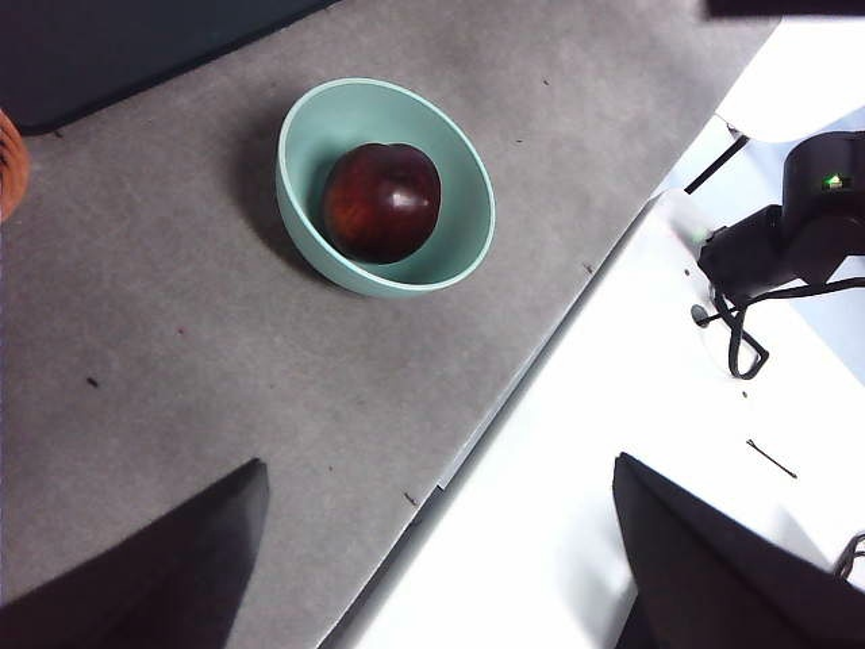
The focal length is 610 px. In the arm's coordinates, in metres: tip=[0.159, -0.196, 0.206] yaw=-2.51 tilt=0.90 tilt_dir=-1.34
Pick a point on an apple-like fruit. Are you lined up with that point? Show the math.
Apple-like fruit: pixel (383, 188)
Spot straight below the gripper: (262, 557)
Offset right in the picture ≈ 0.026 m
Offset up in the picture ≈ 0.167 m
Picture right, in the arm's axes = (cos(yaw), sin(yaw)) = (cos(-2.51), sin(-2.51)) = (-0.807, -0.590)
Picture up, in the arm's axes = (-sin(yaw), cos(yaw)) = (0.590, -0.807)
Move = offset right * picture right + offset up * picture up = 0.026 * (-0.807, -0.590) + 0.167 * (0.590, -0.807) = (0.078, -0.150) m
Goal = tip + move = (0.159, -0.196) + (0.078, -0.150) = (0.237, -0.346) m
Distance to move = sqrt(0.078^2 + (-0.150)^2) = 0.169 m
Lined up (within 0.02 m)? 0.169 >= 0.02, so no
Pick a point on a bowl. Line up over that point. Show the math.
Bowl: pixel (346, 114)
Spot straight below the gripper: (262, 557)
Offset right in the picture ≈ 0.009 m
Offset up in the picture ≈ 0.224 m
Picture right, in the arm's axes = (cos(yaw), sin(yaw)) = (cos(-2.51), sin(-2.51)) = (-0.807, -0.590)
Picture up, in the arm's axes = (-sin(yaw), cos(yaw)) = (0.590, -0.807)
Move = offset right * picture right + offset up * picture up = 0.009 * (-0.807, -0.590) + 0.224 * (0.590, -0.807) = (0.125, -0.186) m
Goal = tip + move = (0.159, -0.196) + (0.125, -0.186) = (0.284, -0.382) m
Distance to move = sqrt(0.125^2 + (-0.186)^2) = 0.224 m
Lined up before the move (within 0.02 m)? 0.224 >= 0.02, so no
